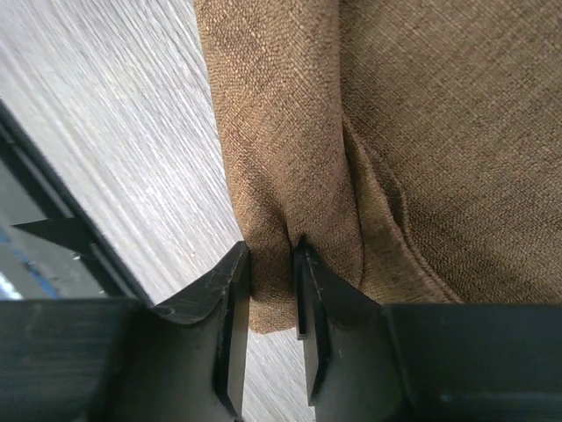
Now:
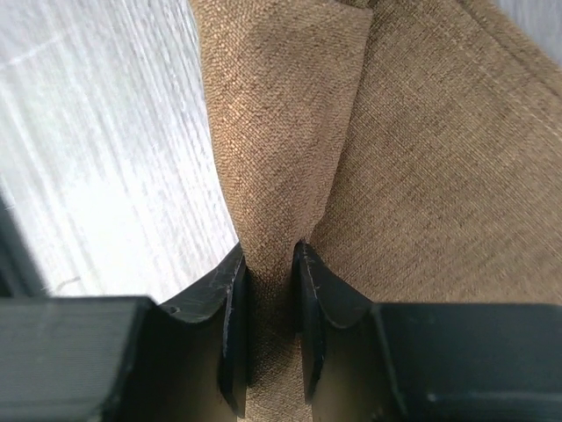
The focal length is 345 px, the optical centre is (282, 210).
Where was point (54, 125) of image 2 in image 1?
out of view
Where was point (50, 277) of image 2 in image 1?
[54, 161]
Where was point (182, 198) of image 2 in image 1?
[115, 18]
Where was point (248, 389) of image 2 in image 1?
moved
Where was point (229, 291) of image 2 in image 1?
on the gripper
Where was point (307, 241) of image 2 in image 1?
moved
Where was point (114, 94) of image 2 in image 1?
out of view
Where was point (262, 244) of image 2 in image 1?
moved
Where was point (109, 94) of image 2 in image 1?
out of view
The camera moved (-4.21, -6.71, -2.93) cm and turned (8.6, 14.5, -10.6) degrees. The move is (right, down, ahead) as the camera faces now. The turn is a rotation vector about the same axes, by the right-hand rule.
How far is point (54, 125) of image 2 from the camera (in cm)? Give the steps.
Same point in image 1: out of view, so can't triangulate
Depth ≈ 16.5 cm
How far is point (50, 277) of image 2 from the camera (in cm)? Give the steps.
Same point in image 1: (54, 161)
Lens distortion: small
Without the rotation = (54, 161) rotated by (-8.6, -14.5, 10.6) degrees = (-80, 149)
Disparity in x = -80 - 50 = -130 px
Pixels from centre = -80 - 282 = -362 px
Depth = (focal length · move right - pixels from centre · move ahead) / disparity = (345 · (-4.21) - (-362) · (-2.93)) / (-130) = (-1452.45 - 1060.66) / (-130) = -2513.11 / (-130) = 19.3 cm
